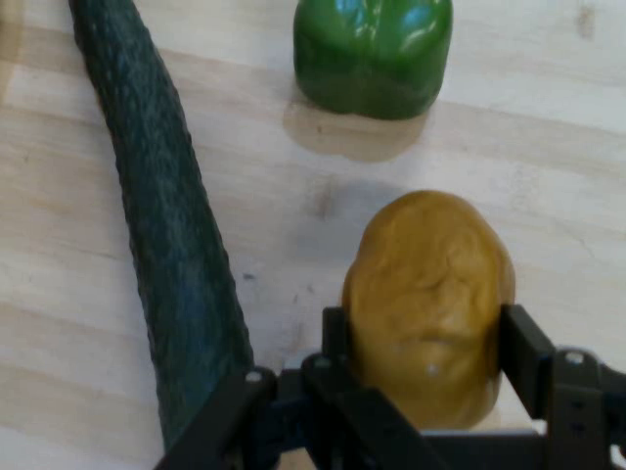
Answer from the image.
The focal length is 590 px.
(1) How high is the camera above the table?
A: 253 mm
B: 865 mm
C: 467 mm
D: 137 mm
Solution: A
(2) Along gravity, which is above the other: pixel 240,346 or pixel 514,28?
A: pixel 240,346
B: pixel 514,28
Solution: A
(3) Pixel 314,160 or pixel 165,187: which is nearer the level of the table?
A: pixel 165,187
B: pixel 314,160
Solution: B
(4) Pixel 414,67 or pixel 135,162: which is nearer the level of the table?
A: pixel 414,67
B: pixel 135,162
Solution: B
